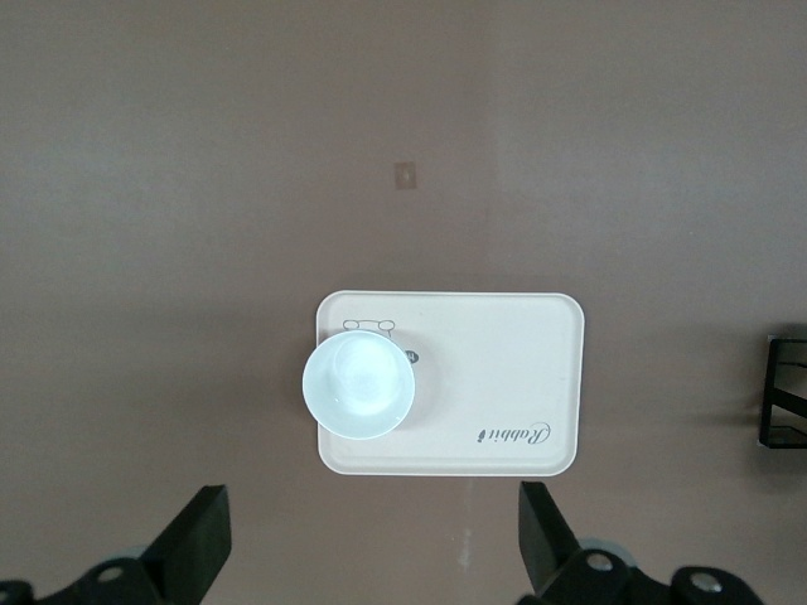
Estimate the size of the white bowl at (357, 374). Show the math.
Actual size ~ 11.8 cm
Edges: (303, 385), (414, 385)
Size in pixels = 414 - 303 = 111 px
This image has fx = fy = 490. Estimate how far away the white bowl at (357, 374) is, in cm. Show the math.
Depth = focal length * actual size / size in pixels = 490 * 11.8 / 111 = 52.1 cm
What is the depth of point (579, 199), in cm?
54.8
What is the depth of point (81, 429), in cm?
58.5
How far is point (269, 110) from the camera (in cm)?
53.7
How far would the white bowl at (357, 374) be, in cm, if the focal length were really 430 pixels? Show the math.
Depth = focal length * actual size / size in pixels = 430 * 11.8 / 111 = 45.7 cm
